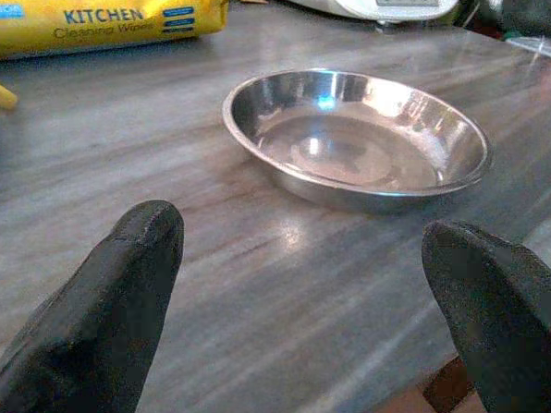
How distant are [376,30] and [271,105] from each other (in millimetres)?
307

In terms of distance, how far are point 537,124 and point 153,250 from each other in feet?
1.113

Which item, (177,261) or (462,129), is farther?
(462,129)

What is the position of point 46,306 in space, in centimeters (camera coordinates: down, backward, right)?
(1.7, -6.2, -3.8)

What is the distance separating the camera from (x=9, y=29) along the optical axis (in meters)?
0.281

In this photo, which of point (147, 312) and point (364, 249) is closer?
point (147, 312)

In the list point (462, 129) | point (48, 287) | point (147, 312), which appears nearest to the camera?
point (147, 312)

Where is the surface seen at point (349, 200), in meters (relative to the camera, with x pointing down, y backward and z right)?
(-0.003, -0.182, 0.036)

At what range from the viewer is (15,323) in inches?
4.98

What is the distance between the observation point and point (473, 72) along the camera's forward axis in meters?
0.408

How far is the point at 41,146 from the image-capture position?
21.0cm

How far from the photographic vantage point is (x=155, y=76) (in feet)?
0.963

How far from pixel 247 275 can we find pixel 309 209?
54mm

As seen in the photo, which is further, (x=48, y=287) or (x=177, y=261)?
(x=48, y=287)

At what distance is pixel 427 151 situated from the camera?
0.796 ft

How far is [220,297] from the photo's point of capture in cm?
14.2

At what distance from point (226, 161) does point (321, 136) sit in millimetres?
67

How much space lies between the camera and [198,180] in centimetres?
19.9

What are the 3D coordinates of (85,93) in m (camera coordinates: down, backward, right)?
(-0.080, -0.265, -0.134)

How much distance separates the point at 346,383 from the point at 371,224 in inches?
3.25

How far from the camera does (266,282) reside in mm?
150

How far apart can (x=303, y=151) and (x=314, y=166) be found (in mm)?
16

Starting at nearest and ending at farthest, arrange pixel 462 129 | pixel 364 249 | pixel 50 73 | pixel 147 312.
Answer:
pixel 147 312 < pixel 364 249 < pixel 462 129 < pixel 50 73
